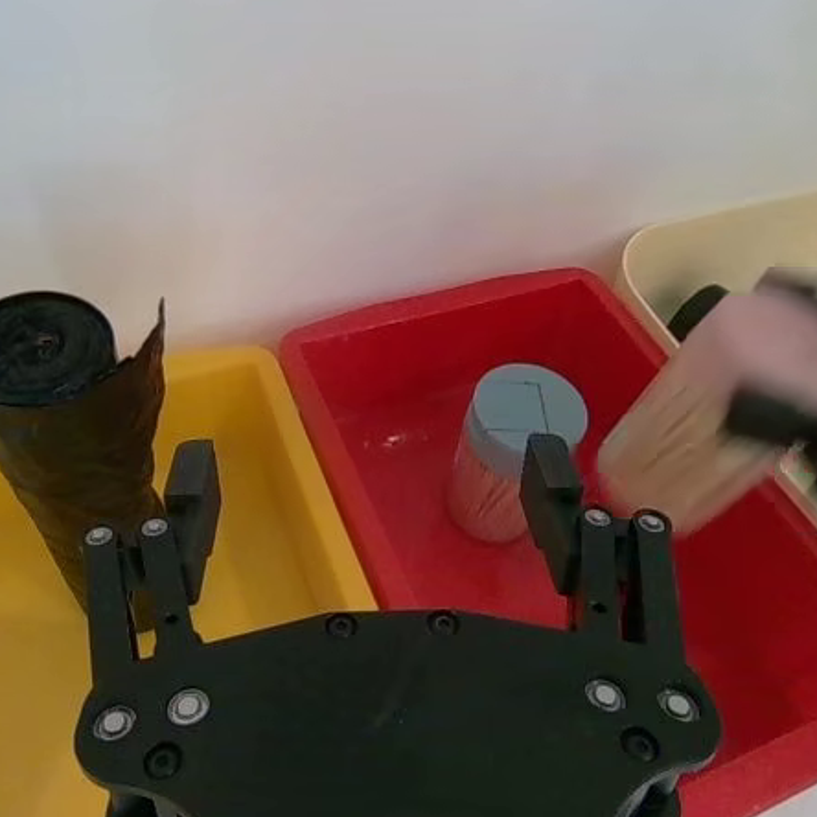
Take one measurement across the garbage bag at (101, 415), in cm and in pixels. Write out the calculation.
True size: about 5.7 cm
Endpoints: (3, 474), (165, 378)
Size in the image = sqrt((165 - 3)^2 + (474 - 378)^2) = 188 px
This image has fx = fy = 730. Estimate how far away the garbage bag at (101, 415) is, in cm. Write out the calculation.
Distance from the camera = focal length * true size / size in the image = 730 * 5.7 / 188 = 22.1 cm
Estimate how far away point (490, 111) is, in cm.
32.5
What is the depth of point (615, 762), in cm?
9.2
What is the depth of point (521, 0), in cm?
29.3
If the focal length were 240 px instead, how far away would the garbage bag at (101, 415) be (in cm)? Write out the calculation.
Distance from the camera = focal length * true size / size in the image = 240 * 5.7 / 188 = 7.3 cm
